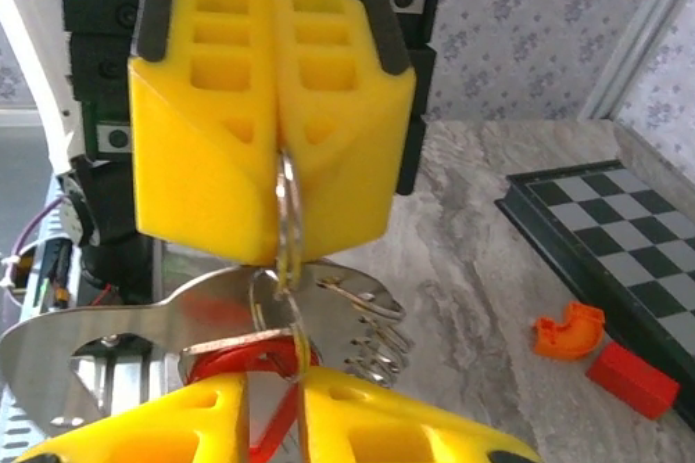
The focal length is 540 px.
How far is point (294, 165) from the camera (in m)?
0.081
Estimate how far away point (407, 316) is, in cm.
53.4
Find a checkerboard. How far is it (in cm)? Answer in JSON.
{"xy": [629, 252], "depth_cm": 57.0}
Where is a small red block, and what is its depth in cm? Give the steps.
Position in the image: (619, 370)
Edges: (622, 399), (646, 363)
Apparent size = sqrt((646 - 622)^2 + (399 - 363)^2) = 43 px
Actual size: about 3.8 cm
Distance from the camera = focal length * actual size / apparent size = 540 * 3.8 / 43 = 47.7 cm
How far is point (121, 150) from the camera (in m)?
0.165
